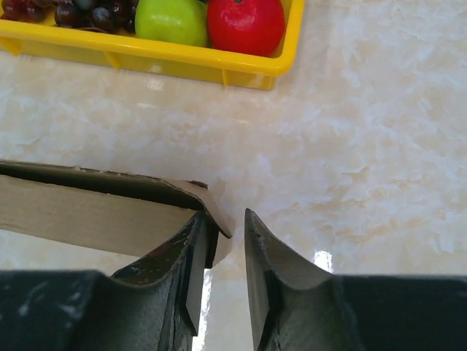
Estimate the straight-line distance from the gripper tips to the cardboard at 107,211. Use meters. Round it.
0.06 m

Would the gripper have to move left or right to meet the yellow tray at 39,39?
left

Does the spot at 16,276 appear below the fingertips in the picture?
yes

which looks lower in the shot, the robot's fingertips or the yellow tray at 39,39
the robot's fingertips

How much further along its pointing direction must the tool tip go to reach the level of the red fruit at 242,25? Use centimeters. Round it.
19 cm

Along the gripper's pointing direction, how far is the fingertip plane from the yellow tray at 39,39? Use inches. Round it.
8 in

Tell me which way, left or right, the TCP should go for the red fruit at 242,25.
right

